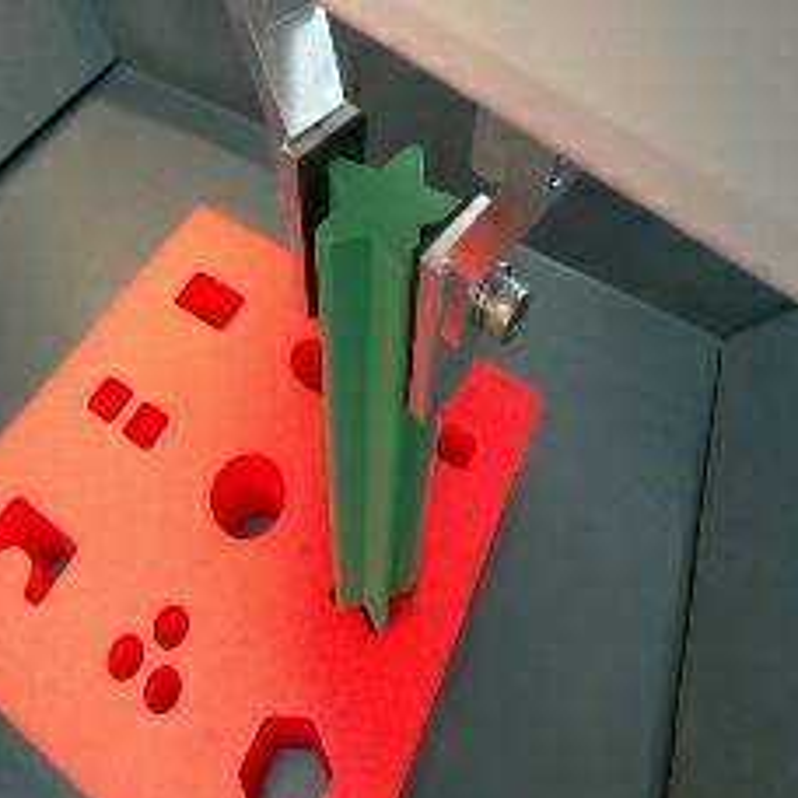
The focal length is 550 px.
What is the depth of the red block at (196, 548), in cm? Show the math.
Physical span ≈ 22.5 cm
Endpoints: (0, 437), (435, 684)
Span in pixels = sqrt((435 - 0)^2 + (684 - 437)^2) = 500 px
Distance from the camera = focal length * physical span / span in pixels = 550 * 22.5 / 500 = 24.8 cm
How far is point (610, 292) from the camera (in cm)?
39.1
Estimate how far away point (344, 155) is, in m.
0.136
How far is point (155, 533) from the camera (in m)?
0.248
